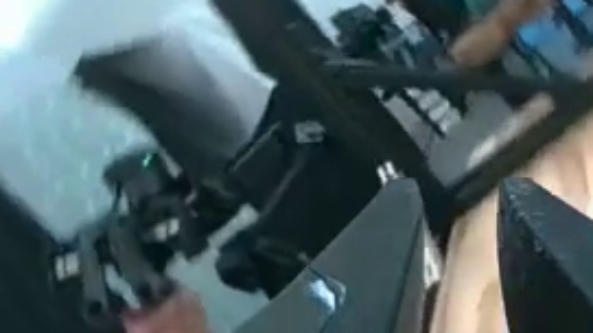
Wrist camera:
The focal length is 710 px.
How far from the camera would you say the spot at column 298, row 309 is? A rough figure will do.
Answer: 3 inches, roughly.
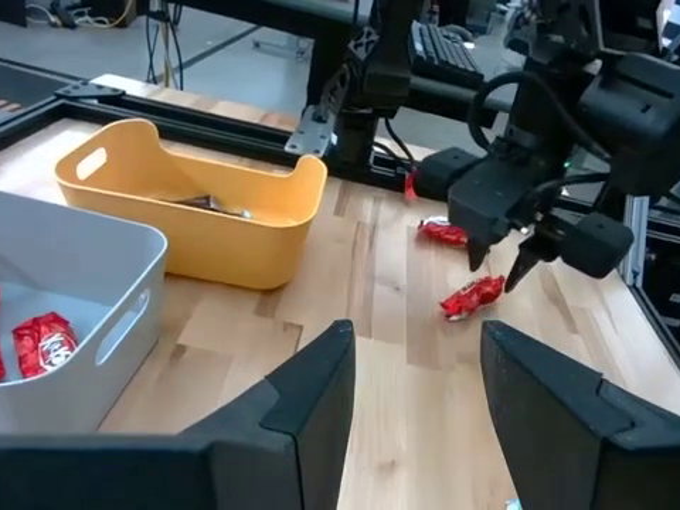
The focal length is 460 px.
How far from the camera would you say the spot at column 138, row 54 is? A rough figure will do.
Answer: 138 inches, roughly.
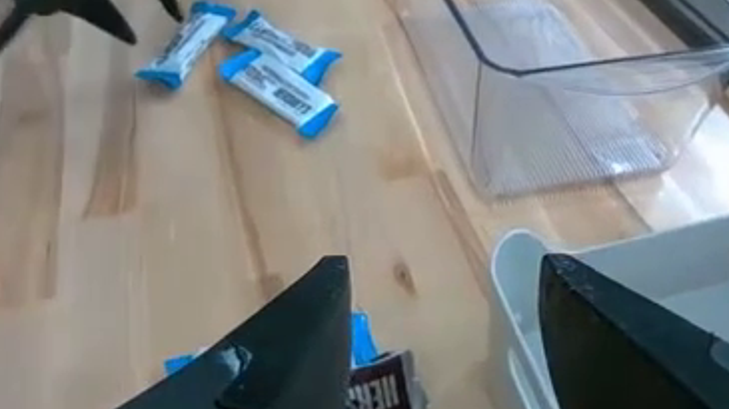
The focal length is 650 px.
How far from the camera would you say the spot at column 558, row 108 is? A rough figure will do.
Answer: 13 inches, roughly.
